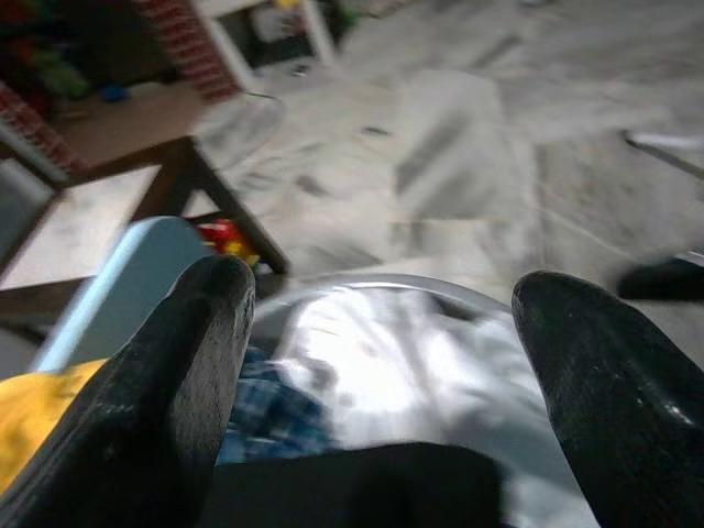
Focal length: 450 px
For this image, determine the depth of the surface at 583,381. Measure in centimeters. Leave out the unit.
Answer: 7.5
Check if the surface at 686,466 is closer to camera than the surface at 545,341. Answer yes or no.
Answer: yes
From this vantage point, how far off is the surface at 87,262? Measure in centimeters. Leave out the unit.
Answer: 76.7
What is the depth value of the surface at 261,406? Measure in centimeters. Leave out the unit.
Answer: 21.7
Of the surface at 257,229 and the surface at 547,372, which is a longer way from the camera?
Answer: surface at 257,229
